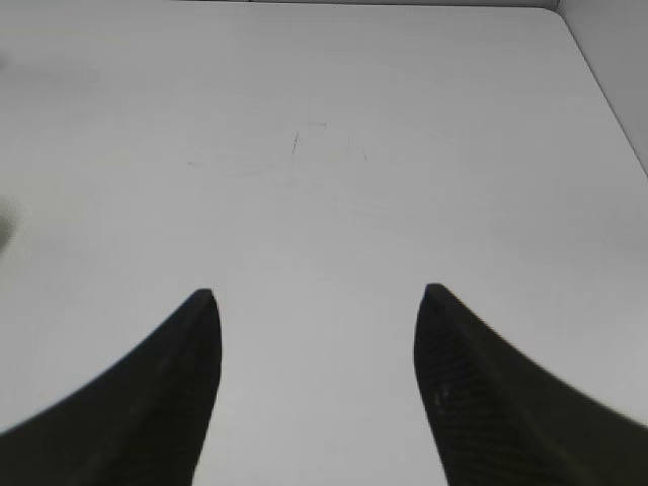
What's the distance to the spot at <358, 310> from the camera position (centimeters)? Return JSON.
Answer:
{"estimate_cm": 35.9}
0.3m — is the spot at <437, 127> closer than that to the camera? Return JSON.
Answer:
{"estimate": false}
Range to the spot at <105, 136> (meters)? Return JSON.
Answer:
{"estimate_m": 0.470}
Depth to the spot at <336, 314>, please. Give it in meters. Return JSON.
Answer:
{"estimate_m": 0.357}
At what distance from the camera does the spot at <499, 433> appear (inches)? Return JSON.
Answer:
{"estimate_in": 3.0}
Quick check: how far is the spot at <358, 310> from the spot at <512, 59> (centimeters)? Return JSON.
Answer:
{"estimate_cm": 35.6}
